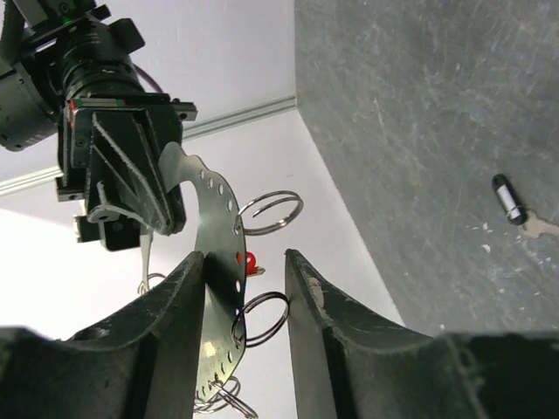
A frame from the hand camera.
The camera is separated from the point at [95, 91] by 245mm.
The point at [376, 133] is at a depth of 579mm.
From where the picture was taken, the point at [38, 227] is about 882mm away.
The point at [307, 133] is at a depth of 989mm.
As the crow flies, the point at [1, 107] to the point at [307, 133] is 781mm.
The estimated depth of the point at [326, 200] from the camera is 887mm.
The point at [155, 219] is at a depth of 190mm.
